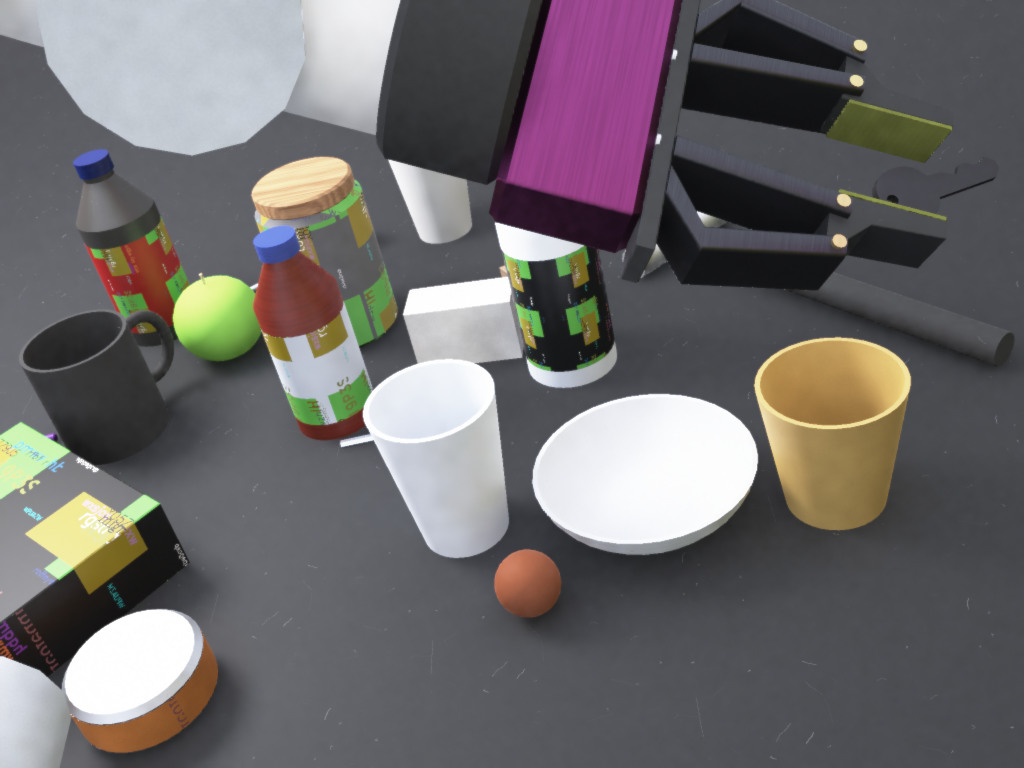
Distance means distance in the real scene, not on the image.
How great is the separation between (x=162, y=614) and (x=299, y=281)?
0.246 m

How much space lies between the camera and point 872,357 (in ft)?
2.244

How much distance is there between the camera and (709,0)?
1477 millimetres

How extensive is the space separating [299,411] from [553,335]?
200 mm

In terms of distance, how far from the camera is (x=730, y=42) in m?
0.396

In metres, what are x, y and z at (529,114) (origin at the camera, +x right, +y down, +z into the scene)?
(0.005, -0.083, 0.350)

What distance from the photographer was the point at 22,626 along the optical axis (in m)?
0.698

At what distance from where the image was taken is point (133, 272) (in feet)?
3.250

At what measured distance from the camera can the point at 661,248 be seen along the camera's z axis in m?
0.364

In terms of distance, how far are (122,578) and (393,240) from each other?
0.473 meters

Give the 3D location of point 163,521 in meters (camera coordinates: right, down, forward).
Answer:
(-0.231, 0.091, 0.757)

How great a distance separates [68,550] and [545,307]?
0.359 meters

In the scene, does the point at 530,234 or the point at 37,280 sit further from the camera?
the point at 37,280

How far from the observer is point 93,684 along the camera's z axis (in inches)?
25.98

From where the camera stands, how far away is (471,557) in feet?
2.408

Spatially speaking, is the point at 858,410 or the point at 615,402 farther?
the point at 615,402

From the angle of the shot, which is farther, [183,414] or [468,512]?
[183,414]
